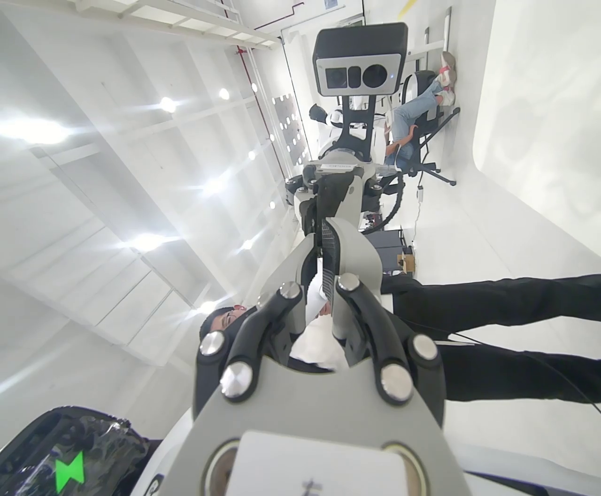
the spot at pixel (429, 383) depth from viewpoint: 0.06 meters
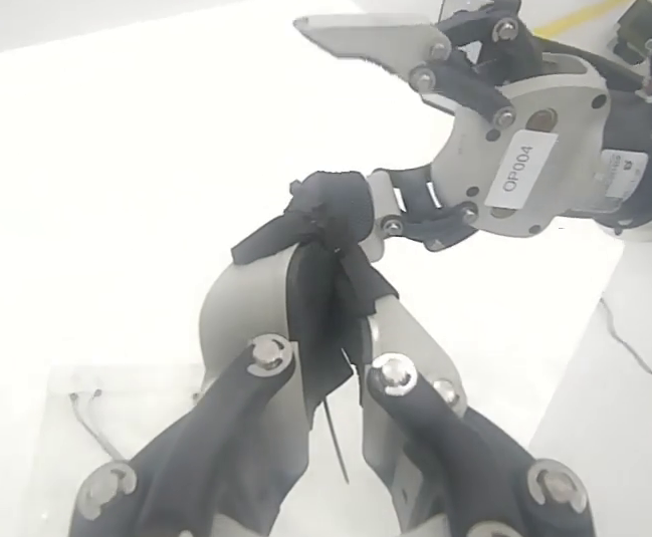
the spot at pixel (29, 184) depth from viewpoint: 0.37 meters
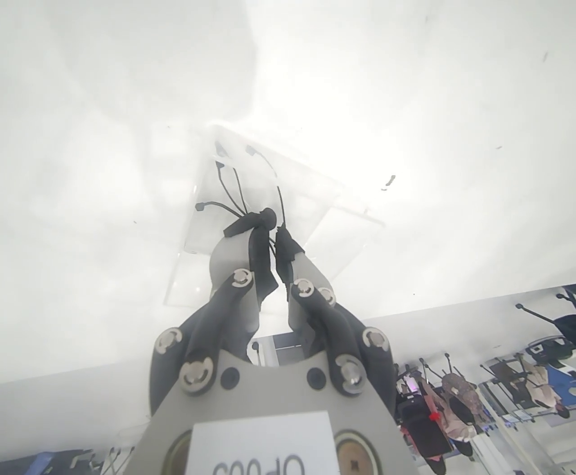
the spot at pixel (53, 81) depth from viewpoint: 0.08 meters
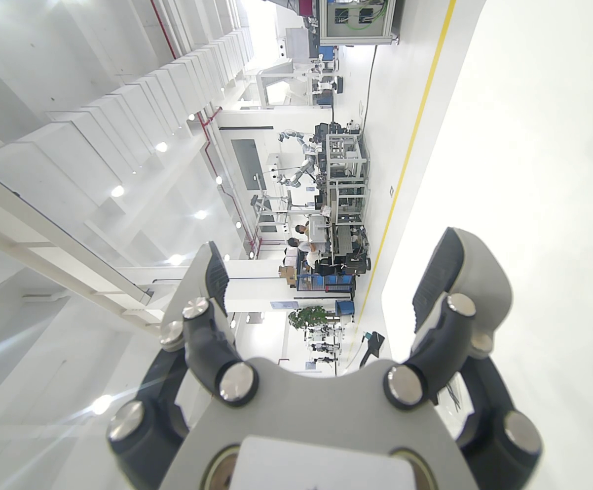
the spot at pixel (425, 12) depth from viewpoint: 1.64 meters
